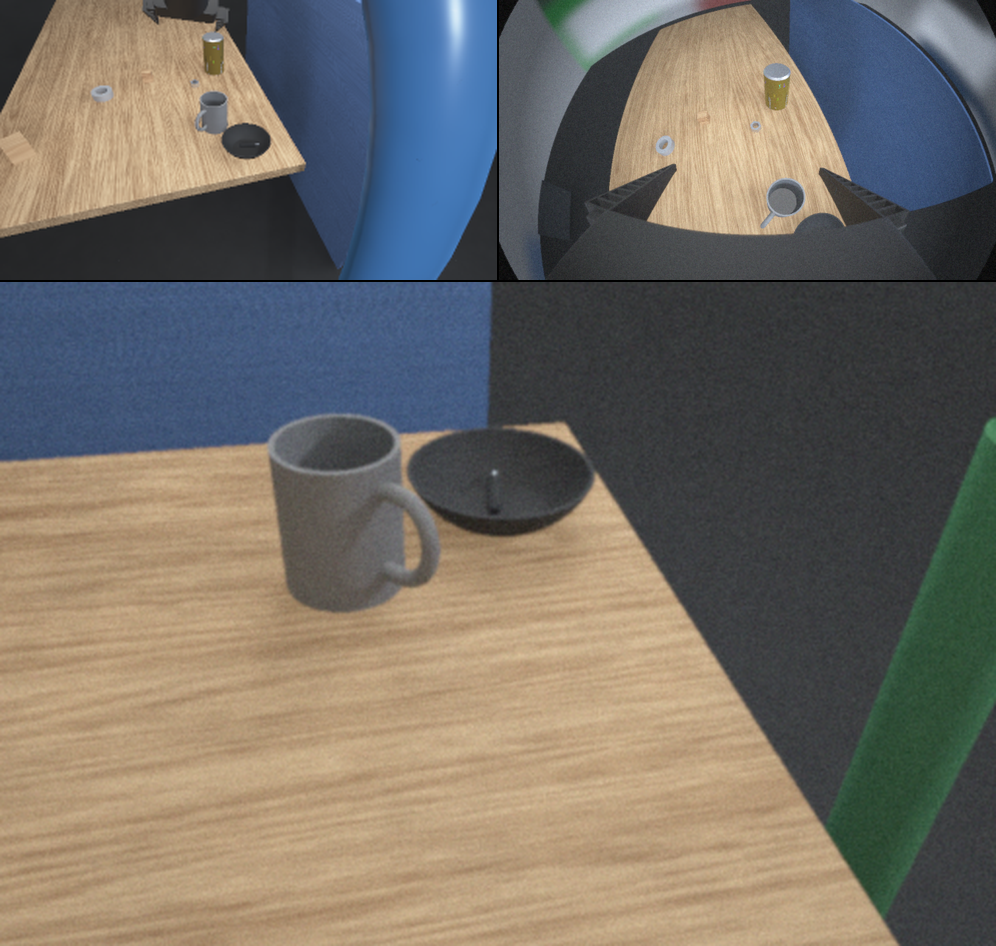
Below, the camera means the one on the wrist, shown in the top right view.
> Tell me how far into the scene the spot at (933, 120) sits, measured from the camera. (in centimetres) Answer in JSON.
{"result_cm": 26.3}
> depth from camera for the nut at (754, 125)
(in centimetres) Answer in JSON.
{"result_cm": 44.3}
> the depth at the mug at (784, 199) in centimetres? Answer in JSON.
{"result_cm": 34.7}
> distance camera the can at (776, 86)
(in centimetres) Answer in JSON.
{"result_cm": 37.4}
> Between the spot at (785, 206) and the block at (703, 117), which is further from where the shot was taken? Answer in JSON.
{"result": "block at (703, 117)"}
